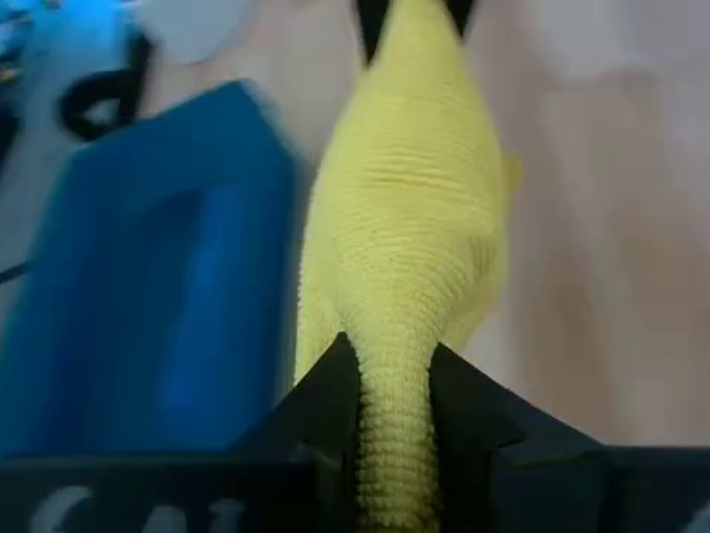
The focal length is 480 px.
Prompt: Please tell me the depth of point [352, 446] as seen from the camera. Answer in cm.
Response: 6.9

Prompt: Estimate how far from the lens point [195, 37] is. Answer in cm.
Response: 44.8

Prompt: Between point [256, 310] and point [556, 388], what's closest to the camera?
Response: point [556, 388]

Prompt: depth of point [24, 179]
Answer in cm.
Response: 260.0

